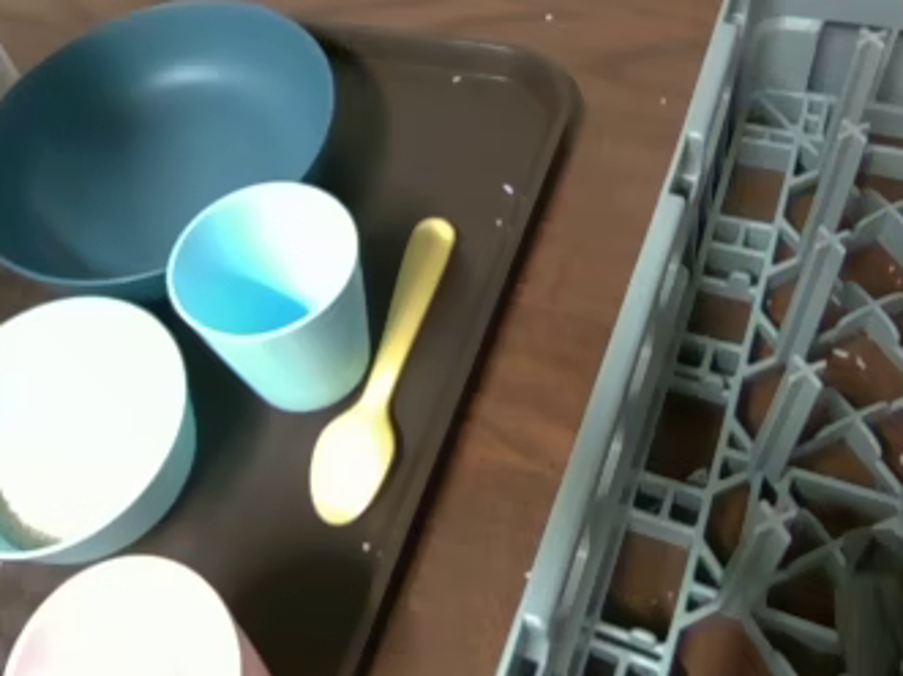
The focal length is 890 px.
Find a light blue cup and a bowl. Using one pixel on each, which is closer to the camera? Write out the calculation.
Light blue cup: pixel (263, 263), depth ~ 38.9 cm
Bowl: pixel (170, 113), depth ~ 52.8 cm
Comparison: 38.9 < 52.8
Closer to the camera: light blue cup
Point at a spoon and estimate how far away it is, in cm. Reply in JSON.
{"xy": [353, 448], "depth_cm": 38.1}
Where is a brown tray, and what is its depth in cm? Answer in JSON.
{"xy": [456, 107], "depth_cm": 49.7}
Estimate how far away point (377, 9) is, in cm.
56.2
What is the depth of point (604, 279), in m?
0.417
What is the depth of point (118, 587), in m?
0.291
